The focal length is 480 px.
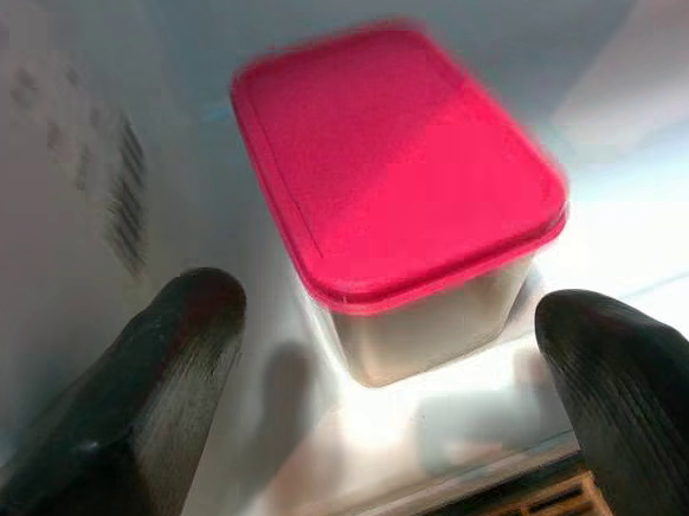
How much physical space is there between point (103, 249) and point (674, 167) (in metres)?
0.19

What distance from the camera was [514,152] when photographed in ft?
0.33

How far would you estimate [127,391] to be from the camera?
0.203ft

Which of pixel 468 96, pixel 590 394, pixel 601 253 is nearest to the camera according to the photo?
pixel 590 394

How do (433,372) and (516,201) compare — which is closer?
(516,201)

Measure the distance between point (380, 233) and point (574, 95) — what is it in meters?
0.16

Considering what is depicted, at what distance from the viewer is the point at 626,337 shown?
0.235 feet

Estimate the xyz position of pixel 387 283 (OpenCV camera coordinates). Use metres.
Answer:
(0.008, 0.005, 0.087)

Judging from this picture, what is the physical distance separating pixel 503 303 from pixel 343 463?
60 mm

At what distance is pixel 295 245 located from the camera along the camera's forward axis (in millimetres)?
94

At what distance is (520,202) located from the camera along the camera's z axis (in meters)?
0.09

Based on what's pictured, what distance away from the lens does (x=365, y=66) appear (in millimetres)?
123

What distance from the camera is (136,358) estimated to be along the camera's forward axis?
0.07m

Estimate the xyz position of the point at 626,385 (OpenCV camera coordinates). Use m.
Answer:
(0.042, 0.019, 0.069)

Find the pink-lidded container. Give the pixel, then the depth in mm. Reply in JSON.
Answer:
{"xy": [403, 187], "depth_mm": 99}

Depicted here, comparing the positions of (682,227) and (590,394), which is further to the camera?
(682,227)

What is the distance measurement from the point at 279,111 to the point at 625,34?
0.19 m

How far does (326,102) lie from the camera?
0.12m
